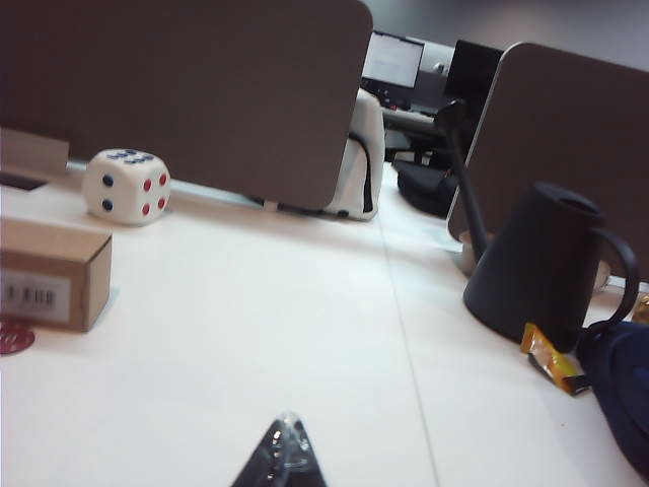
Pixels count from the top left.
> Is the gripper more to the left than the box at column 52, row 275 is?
nope
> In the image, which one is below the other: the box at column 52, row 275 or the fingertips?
the fingertips
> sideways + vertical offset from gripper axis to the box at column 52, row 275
left: 8.6 inches, then down: 5.3 inches
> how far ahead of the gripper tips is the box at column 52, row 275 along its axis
around 9.3 inches
